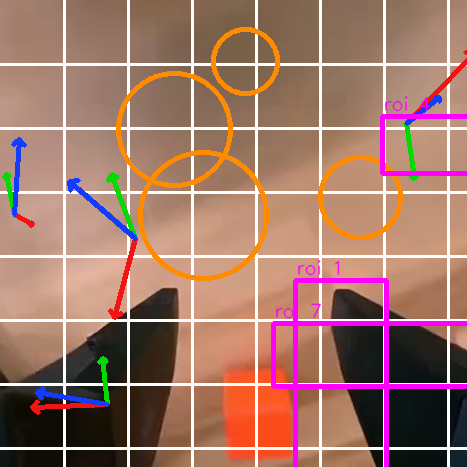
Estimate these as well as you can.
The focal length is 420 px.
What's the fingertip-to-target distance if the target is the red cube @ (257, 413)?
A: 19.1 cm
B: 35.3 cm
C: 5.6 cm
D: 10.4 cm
D
